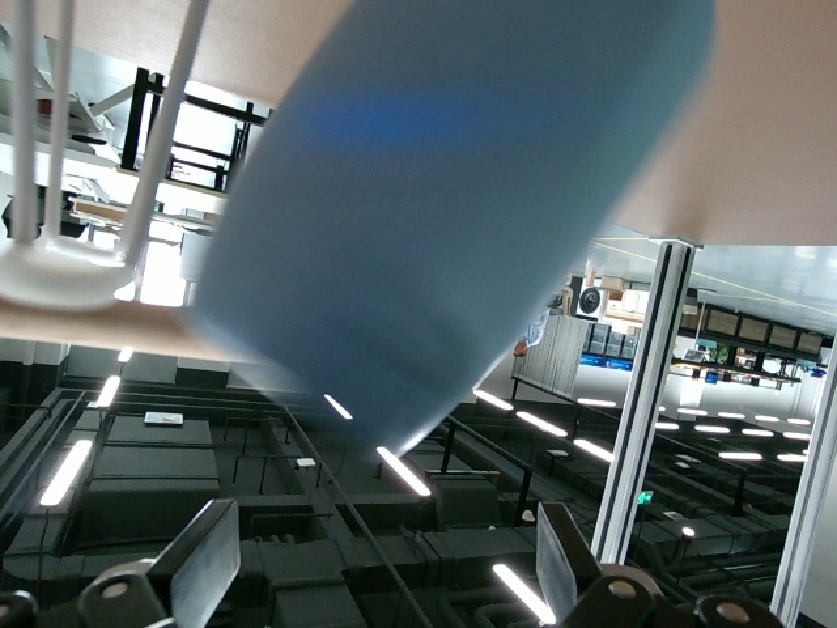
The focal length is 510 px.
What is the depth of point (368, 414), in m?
0.116
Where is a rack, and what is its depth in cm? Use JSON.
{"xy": [59, 272], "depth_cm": 12.5}
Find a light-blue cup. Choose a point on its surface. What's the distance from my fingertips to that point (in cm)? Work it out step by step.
Where the fingertips would meet: at (390, 511), depth ≈ 16.4 cm
Light-blue cup: at (432, 209), depth ≈ 11.4 cm
Forward = object depth - fingertip depth = 11.4 - 16.4 = -5.0 cm
Right of the fingertips ≈ 1.2 cm
Down from the fingertips ≈ -8.7 cm
Total distance = √(forward² + right² + down²) = √((-5.0)² + 1.2² + (-8.7)²) = 10.1 cm
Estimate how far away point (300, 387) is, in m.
0.110
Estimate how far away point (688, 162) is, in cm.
40.6
